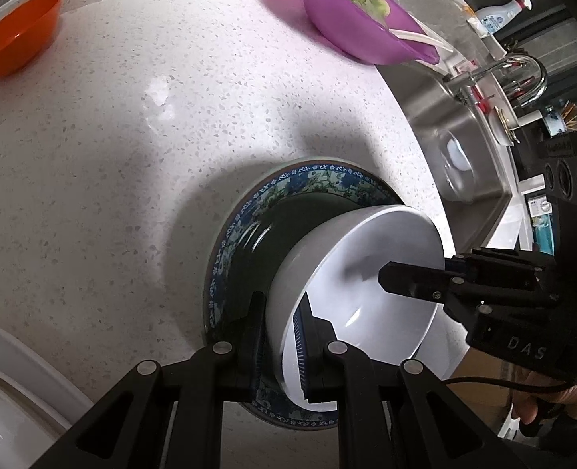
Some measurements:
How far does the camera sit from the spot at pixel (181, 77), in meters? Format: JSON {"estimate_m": 0.141}
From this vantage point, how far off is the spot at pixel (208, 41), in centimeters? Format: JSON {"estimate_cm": 15.4}
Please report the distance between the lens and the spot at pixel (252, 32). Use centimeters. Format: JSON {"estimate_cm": 17.5}
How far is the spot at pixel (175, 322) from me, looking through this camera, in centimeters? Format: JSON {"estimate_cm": 12.1}
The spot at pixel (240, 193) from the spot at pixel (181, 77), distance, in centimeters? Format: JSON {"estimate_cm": 10.3}
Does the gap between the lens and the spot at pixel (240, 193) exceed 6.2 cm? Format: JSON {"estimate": true}
